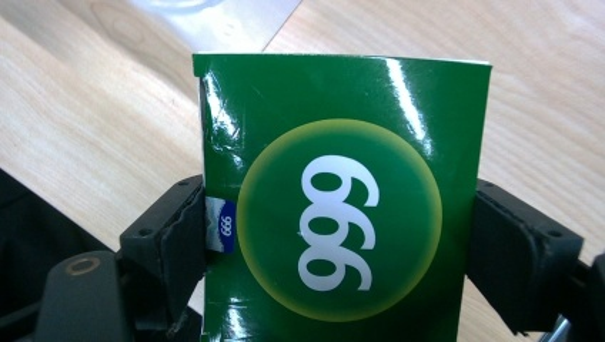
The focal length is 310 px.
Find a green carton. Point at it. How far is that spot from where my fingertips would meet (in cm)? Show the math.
Where the fingertips would meet: at (326, 189), depth ≈ 11.2 cm
Green carton: at (343, 143), depth ≈ 7.8 cm
Forward = object depth - fingertip depth = 7.8 - 11.2 = -3.4 cm
Right of the fingertips ≈ 0.2 cm
Down from the fingertips ≈ -1.3 cm
Straight-line distance = √(forward² + right² + down²) = √((-3.4)² + 0.2² + (-1.3)²) = 3.6 cm
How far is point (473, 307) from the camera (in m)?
0.217
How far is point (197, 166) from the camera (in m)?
0.217
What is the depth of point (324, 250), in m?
0.082
